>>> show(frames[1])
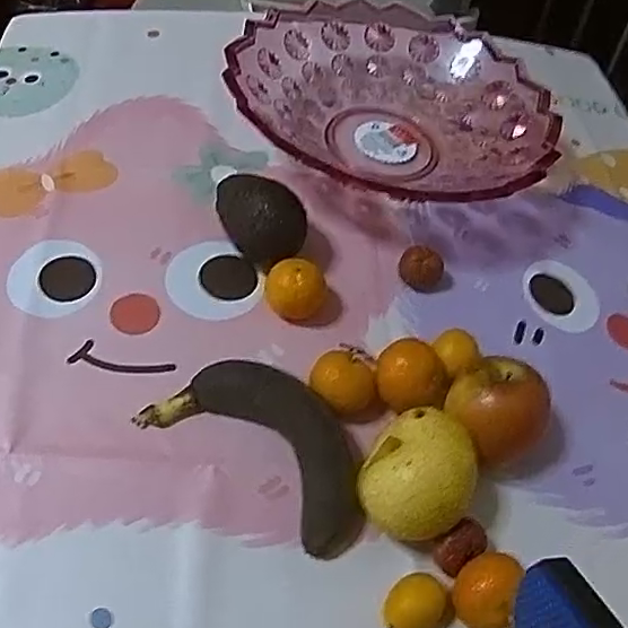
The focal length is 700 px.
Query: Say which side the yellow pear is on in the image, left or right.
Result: right
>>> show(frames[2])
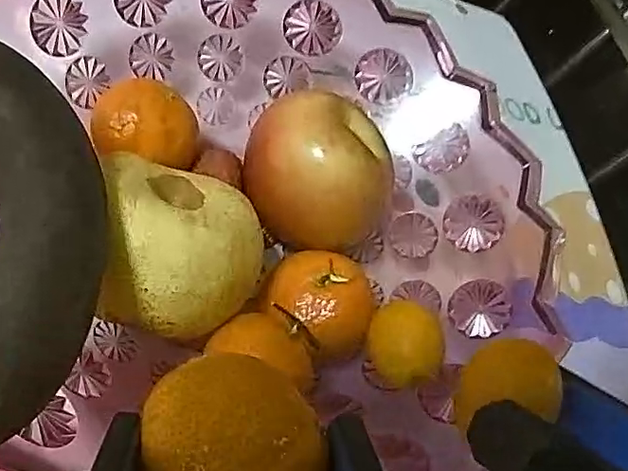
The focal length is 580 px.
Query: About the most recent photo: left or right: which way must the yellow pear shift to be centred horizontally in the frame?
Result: right
